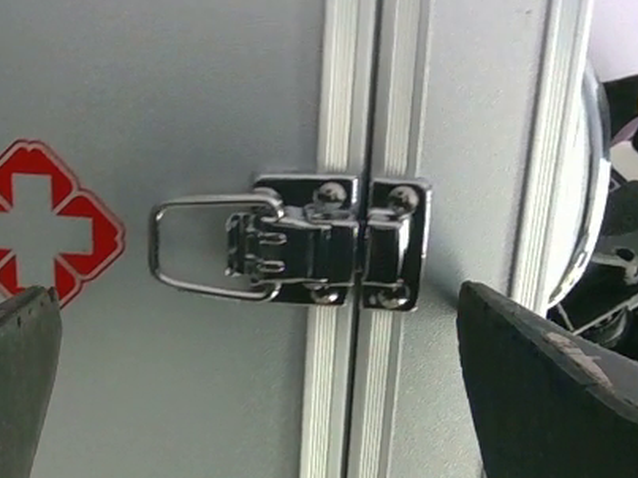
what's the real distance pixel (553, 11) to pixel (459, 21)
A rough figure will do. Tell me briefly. Estimated: 18 millimetres.
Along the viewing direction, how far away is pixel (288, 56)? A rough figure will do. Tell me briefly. Estimated at 136 millimetres.
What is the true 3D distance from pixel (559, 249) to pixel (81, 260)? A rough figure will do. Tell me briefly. Best guess: 106 millimetres.
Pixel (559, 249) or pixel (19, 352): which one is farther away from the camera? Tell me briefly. Pixel (559, 249) lies farther out.
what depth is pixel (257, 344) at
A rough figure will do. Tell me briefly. About 156 millimetres.
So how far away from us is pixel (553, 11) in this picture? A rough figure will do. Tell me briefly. Its depth is about 137 millimetres.
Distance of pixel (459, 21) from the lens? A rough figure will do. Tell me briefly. 136 millimetres or so.
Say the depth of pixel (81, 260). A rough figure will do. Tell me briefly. Estimated at 149 millimetres.
